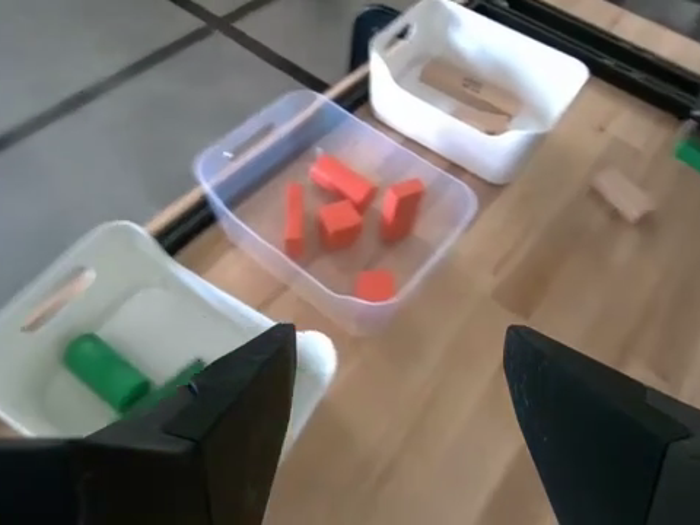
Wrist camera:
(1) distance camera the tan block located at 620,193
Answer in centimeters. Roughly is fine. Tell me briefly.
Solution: Along the camera's viewing axis, the tan block located at 620,193 is 49 cm out.
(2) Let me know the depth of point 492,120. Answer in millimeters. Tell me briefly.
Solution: Point 492,120 lies at roughly 527 mm from the camera.
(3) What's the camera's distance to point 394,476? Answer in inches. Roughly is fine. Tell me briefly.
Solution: Measured from the camera, point 394,476 is 13 in away.
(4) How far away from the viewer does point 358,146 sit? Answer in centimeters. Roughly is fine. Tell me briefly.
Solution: Measured from the camera, point 358,146 is 49 cm away.
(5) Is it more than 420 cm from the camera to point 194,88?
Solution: No.
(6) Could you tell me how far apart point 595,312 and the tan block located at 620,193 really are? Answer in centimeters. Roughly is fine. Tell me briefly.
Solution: The real-world distance between point 595,312 and the tan block located at 620,193 is approximately 16 cm.
